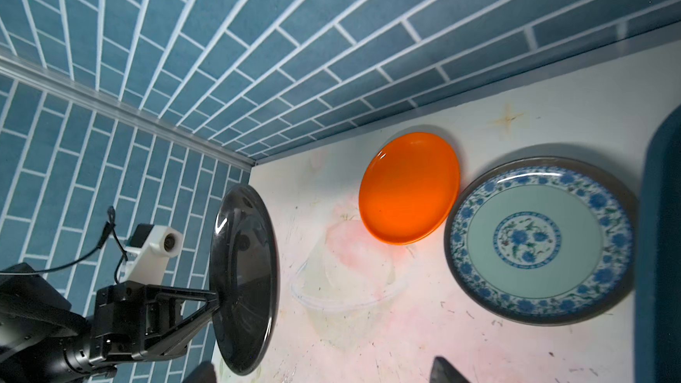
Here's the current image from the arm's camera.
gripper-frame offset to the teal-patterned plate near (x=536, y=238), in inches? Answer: 8.5 in right; 1.6 in down; 6.3 in forward.
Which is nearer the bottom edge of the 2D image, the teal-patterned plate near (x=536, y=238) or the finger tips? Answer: The finger tips.
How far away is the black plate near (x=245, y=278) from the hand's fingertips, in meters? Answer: 0.159 m.
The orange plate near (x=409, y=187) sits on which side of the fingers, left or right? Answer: Right.
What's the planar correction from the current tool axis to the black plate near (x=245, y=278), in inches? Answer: 2.5 in left; 2.4 in down.
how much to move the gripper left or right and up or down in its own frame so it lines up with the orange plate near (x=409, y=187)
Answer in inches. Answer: 5.2 in right; 1.5 in down.
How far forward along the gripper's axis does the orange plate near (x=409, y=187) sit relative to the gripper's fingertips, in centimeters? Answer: 28.9 cm.
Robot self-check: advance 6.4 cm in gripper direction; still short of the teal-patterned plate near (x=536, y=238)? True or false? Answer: True.
